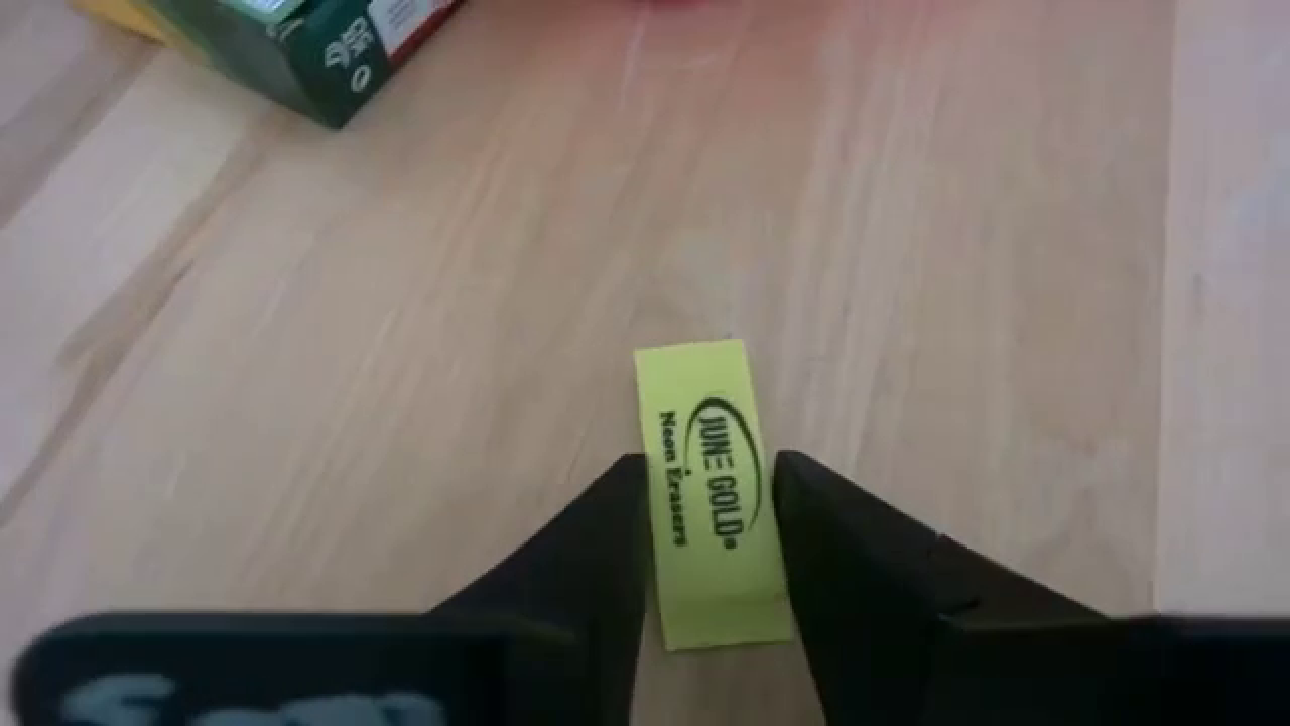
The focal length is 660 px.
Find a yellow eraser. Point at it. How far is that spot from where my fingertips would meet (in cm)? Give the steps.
Where the fingertips would meet: at (709, 475), depth ≈ 10.9 cm
Yellow eraser: at (704, 495), depth ≈ 9.7 cm
Forward = object depth - fingertip depth = 9.7 - 10.9 = -1.2 cm
Right of the fingertips ≈ -0.2 cm
Down from the fingertips ≈ 0.1 cm
Distance = √(forward² + right² + down²) = √((-1.2)² + (-0.2)² + 0.1²) = 1.2 cm
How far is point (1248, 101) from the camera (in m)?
0.127
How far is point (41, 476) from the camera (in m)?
0.109
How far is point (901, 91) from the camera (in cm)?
13.2
